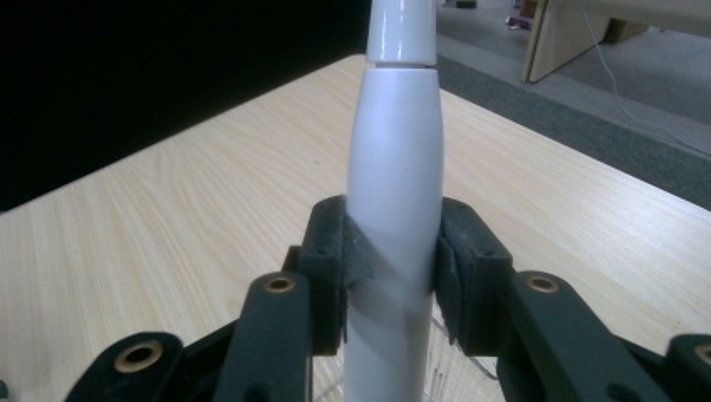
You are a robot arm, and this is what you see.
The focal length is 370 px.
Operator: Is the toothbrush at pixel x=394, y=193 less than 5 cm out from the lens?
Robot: No.
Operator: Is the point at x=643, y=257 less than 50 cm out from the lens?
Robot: Yes.
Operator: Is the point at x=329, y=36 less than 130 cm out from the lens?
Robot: Yes.
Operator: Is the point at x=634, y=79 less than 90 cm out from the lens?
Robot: No.
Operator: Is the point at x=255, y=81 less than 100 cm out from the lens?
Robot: Yes.
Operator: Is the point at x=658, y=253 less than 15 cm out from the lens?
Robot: No.
